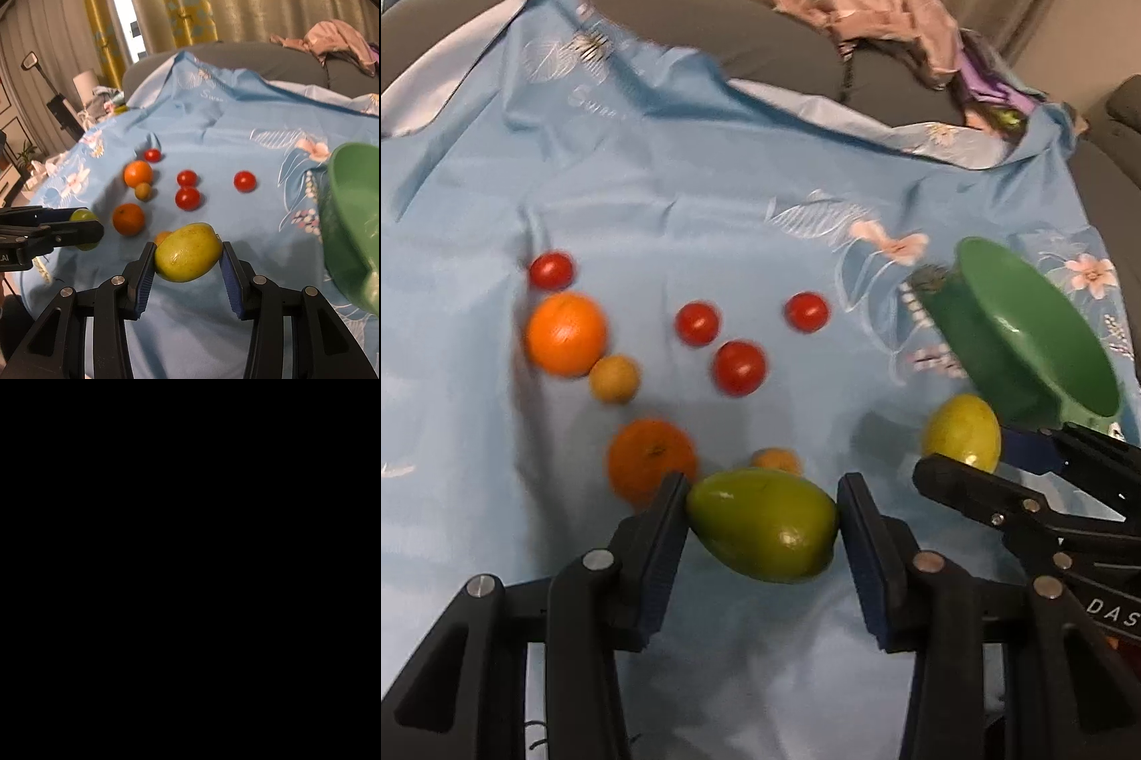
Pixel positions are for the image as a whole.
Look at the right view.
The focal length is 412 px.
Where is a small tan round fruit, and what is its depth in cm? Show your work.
Location: (615, 378)
Edges: (615, 354), (615, 405)
Size in the image = 405 - 354 = 51 px
Real size ≈ 2.5 cm
Depth = focal length · real size / size in the image = 412 · 2.5 / 51 = 20.2 cm
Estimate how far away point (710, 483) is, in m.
0.112
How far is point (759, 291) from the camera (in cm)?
29.6
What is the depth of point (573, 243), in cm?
25.7
